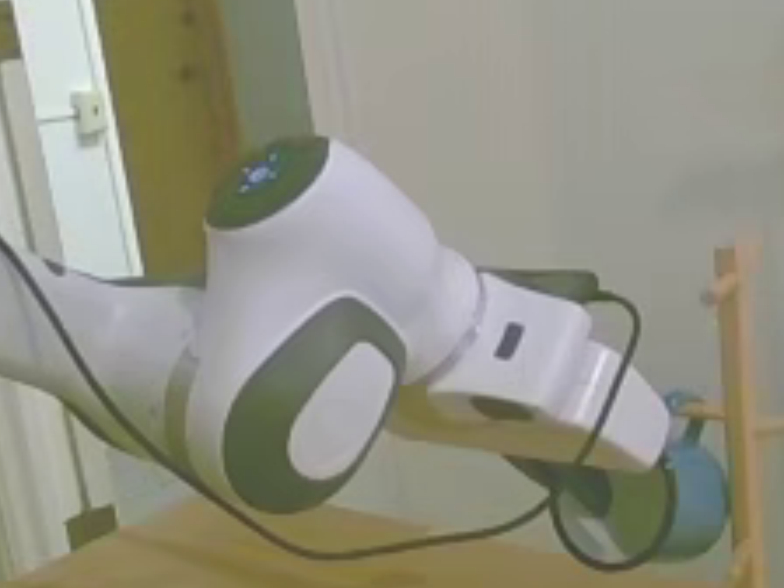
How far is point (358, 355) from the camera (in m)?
0.646
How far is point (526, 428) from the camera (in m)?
0.762
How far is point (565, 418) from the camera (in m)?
0.706
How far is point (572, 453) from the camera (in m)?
0.766
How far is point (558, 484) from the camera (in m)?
0.848
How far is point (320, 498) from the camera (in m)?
0.657
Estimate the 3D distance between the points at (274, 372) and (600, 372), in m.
0.181
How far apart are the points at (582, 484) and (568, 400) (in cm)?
13.4
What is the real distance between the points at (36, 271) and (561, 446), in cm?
29.7
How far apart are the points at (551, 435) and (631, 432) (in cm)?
5.2
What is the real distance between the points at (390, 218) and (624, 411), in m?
0.165
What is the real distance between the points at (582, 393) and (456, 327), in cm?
7.4
